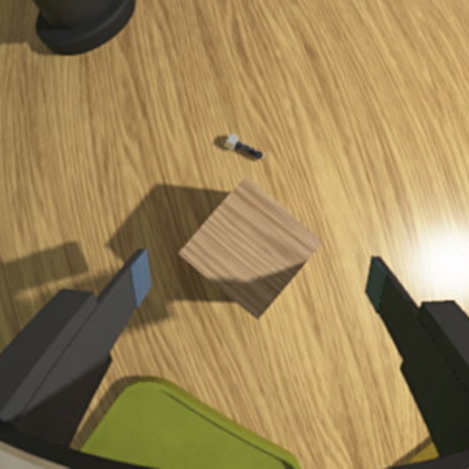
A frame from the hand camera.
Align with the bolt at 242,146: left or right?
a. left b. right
a
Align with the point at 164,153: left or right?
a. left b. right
a
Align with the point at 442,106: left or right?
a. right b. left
a
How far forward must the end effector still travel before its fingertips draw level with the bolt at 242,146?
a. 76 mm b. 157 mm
a
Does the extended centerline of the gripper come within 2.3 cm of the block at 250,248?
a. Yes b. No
a
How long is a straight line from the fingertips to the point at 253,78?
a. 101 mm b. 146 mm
b
